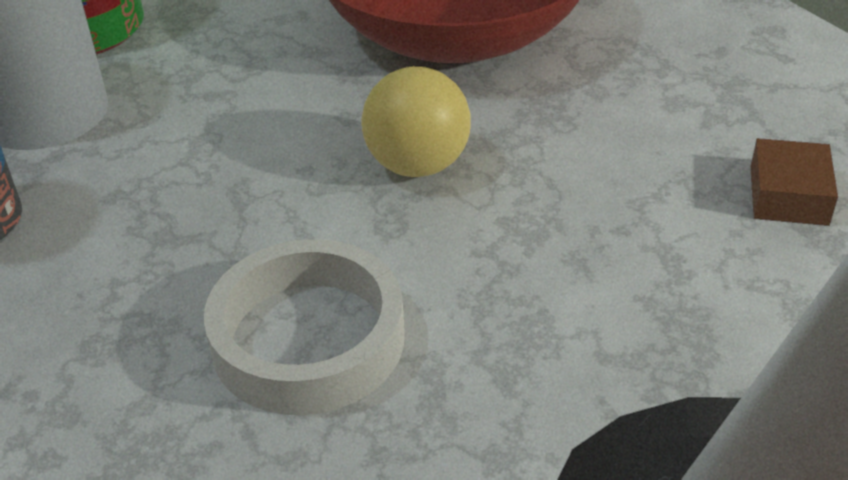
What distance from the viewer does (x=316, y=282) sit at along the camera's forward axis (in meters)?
0.560

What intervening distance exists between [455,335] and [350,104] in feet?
0.694

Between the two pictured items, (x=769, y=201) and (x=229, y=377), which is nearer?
(x=229, y=377)

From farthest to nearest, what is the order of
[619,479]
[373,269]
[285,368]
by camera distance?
[373,269]
[285,368]
[619,479]

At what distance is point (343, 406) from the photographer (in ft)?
1.643

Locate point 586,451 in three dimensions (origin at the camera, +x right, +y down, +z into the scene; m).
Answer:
(0.048, 0.062, 0.318)

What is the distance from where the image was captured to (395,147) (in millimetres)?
591

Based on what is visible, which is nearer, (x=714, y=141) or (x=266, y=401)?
(x=266, y=401)

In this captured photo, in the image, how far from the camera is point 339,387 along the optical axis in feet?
1.612

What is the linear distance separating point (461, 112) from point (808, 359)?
389 millimetres

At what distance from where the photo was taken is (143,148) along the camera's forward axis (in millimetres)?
656

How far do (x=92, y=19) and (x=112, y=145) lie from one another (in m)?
0.109

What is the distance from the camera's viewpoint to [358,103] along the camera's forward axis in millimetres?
685

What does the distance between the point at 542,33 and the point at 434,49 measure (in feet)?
0.236

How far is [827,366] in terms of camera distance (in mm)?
217

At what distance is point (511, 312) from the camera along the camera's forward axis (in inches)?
21.39

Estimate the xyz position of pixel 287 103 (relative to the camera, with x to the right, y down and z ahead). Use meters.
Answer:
(-0.087, -0.087, 0.687)

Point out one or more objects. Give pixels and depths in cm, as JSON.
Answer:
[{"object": "block", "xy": [793, 182], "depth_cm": 58.1}]
